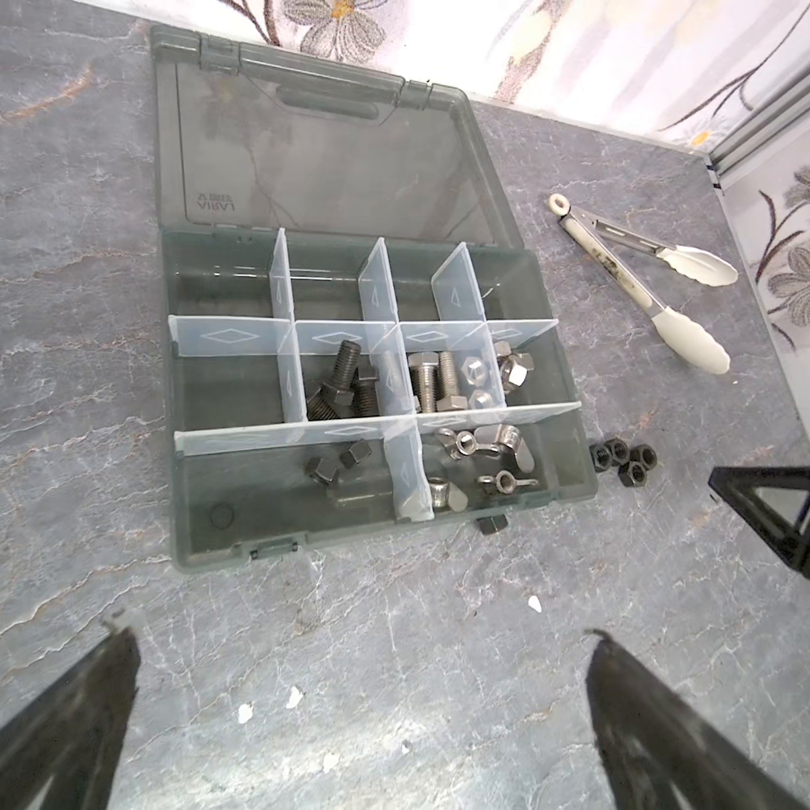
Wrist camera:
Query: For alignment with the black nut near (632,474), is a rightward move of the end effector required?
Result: yes
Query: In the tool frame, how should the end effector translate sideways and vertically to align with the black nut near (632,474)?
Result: right by 0.245 m, then down by 0.147 m
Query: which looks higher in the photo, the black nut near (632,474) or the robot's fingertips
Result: the black nut near (632,474)
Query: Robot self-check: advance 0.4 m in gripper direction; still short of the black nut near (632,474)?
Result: no
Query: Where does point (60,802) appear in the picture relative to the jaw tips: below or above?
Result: below
